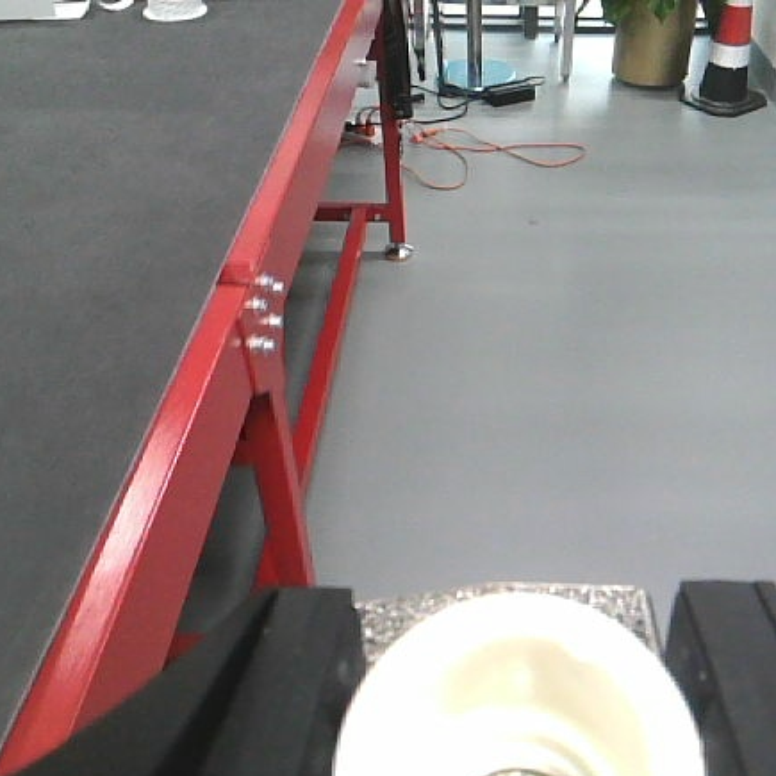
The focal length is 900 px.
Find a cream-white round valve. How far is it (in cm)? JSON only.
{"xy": [521, 712], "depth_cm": 13.8}
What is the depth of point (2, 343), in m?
0.745
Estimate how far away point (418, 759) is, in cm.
11.2
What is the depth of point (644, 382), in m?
1.978
